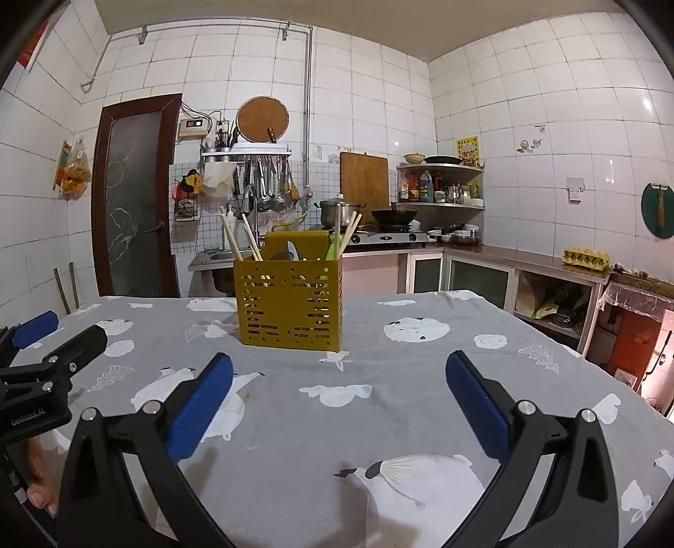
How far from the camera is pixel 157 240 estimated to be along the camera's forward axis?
1.38 meters

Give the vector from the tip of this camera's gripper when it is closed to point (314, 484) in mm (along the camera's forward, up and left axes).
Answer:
(16, -116, 19)

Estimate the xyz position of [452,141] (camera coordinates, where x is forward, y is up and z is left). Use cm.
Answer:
(200.1, 124.6, -105.9)

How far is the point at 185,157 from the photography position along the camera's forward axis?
1339mm

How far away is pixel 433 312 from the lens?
18.81 inches

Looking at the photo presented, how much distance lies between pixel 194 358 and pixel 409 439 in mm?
294

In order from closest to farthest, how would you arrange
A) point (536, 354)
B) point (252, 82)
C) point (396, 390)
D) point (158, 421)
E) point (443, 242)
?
point (158, 421) → point (396, 390) → point (536, 354) → point (252, 82) → point (443, 242)

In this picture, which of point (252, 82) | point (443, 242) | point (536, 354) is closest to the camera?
point (536, 354)

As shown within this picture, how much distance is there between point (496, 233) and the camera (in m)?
1.77

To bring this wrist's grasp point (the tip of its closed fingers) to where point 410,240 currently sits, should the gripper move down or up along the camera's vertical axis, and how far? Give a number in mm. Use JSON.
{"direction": "up", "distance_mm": 261}

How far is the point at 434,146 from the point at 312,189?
4.459 feet

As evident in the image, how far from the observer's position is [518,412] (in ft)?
0.18

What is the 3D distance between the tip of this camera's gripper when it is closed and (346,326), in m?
0.31

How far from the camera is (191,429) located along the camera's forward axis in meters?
0.07

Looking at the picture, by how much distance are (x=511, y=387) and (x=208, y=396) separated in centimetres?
30.3

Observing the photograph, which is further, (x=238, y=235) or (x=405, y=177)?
(x=405, y=177)

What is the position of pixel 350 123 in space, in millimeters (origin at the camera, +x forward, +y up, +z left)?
(1776, 1192, -95)

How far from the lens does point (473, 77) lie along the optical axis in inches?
61.72

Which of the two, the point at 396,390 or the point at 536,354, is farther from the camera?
the point at 536,354

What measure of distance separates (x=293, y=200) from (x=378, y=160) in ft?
2.62

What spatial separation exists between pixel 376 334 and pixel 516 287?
118.0cm

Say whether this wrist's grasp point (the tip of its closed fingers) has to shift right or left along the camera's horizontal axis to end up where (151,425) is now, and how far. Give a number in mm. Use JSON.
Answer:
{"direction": "left", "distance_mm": 55}

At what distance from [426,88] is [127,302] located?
288.4 centimetres

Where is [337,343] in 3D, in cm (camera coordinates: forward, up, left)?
(35.6, -9.4, 0.1)

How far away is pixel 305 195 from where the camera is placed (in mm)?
1678

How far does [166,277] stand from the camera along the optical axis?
1446 mm

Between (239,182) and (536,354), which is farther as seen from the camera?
(239,182)
